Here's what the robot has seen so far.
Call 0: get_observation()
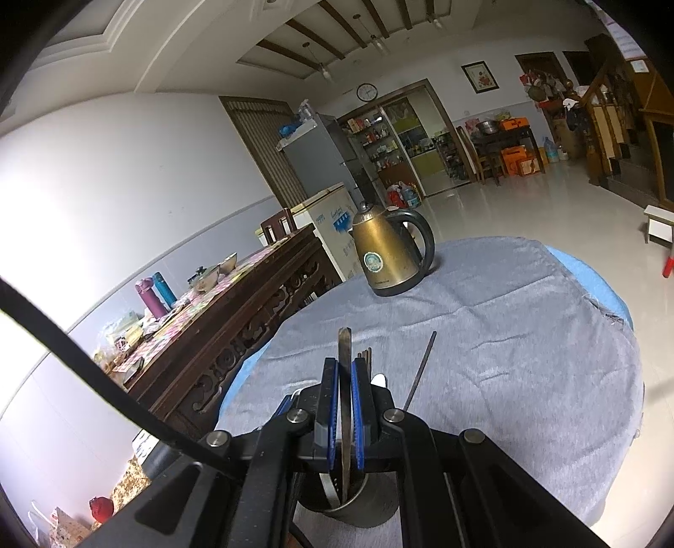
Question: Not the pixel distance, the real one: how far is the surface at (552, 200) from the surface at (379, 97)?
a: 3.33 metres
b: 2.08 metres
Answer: a

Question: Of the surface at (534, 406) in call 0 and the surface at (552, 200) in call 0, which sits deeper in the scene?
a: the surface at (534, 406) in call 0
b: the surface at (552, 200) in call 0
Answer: b

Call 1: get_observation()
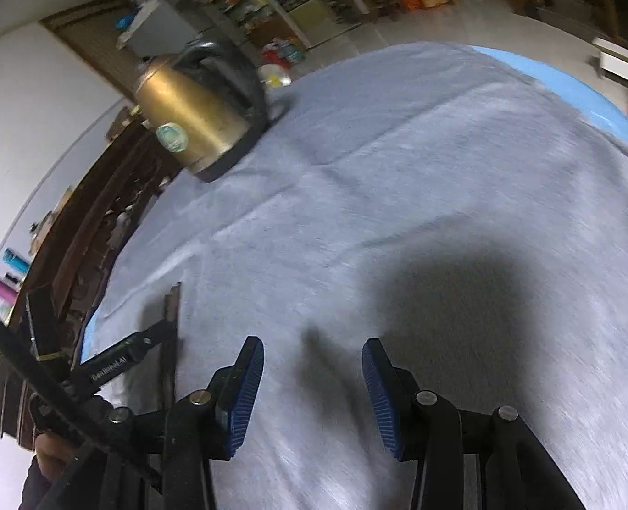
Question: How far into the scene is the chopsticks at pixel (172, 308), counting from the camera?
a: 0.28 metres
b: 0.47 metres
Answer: a

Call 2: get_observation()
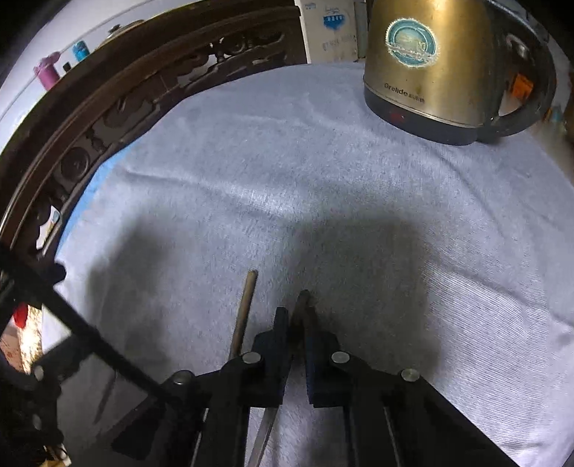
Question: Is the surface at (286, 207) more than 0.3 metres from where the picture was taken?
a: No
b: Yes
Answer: a

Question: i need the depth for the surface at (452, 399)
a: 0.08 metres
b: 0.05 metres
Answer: a

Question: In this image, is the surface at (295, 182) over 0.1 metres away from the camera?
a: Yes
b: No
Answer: a

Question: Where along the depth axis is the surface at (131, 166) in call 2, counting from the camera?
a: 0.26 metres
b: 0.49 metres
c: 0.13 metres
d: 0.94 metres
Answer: a

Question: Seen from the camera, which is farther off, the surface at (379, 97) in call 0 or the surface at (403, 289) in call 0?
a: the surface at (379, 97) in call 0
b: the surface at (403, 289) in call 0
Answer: a

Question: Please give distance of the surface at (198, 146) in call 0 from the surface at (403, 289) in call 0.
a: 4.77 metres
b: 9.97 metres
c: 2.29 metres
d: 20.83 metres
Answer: c

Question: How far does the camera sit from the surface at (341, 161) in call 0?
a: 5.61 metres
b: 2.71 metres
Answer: b

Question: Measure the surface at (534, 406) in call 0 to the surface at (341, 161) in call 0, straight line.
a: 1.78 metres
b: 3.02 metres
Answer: b

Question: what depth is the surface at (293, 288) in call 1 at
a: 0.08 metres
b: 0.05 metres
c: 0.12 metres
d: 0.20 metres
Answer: d

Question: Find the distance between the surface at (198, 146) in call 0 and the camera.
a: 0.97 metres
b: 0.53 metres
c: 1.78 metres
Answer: c

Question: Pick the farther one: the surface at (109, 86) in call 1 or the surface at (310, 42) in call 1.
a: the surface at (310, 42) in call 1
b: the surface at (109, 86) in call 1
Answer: a

